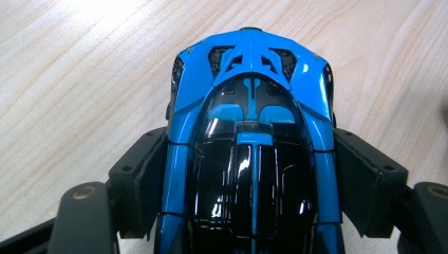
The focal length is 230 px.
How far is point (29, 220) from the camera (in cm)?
10.0
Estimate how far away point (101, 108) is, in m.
0.116
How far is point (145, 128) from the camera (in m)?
0.113
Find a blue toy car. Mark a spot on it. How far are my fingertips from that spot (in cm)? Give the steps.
Where the fingertips would meet: at (243, 142), depth ≈ 11.4 cm
Blue toy car: at (250, 203), depth ≈ 6.7 cm
Ahead = object depth − fingertip depth = 6.7 − 11.4 = -4.7 cm
Right of the fingertips ≈ -0.2 cm
Down from the fingertips ≈ 1.5 cm
Straight-line distance = √(ahead² + right² + down²) = √((-4.7)² + (-0.2)² + 1.5²) = 4.9 cm
